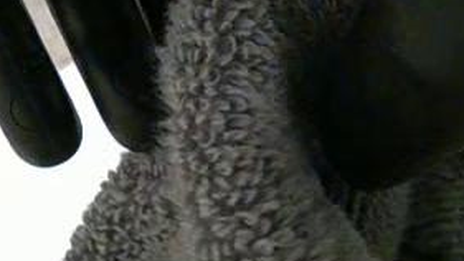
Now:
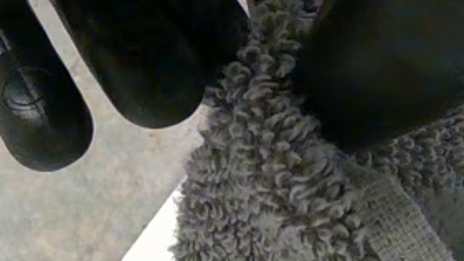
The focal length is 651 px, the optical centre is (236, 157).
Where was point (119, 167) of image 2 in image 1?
out of view
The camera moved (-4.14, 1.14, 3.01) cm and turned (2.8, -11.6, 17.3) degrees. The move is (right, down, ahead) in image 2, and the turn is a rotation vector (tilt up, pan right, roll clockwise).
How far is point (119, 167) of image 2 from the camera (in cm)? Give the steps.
Match in image 1: out of view, so can't triangulate
Depth ≈ 60.1 cm
